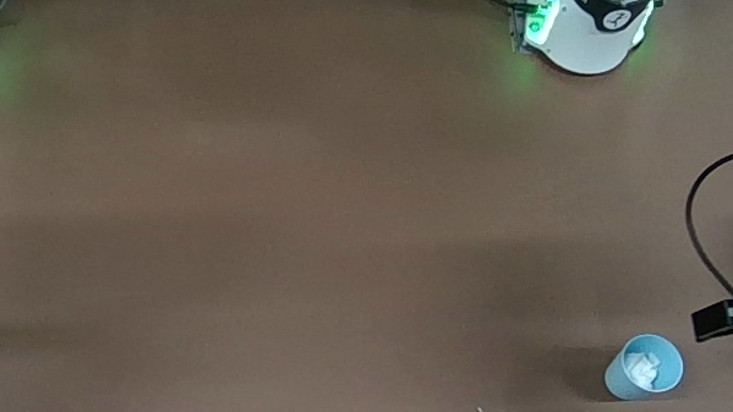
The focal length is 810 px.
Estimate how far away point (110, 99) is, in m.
1.259
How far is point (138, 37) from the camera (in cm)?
128.8
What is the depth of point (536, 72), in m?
1.262
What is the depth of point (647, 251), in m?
1.151
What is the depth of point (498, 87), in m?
1.259
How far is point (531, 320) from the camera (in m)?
1.107
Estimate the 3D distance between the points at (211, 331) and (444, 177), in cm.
42.1
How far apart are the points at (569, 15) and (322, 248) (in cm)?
50.5
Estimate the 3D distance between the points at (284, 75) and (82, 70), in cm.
32.0
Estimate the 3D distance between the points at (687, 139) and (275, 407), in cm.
74.9
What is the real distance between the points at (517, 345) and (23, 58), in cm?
87.8
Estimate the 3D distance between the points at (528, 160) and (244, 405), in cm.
56.6
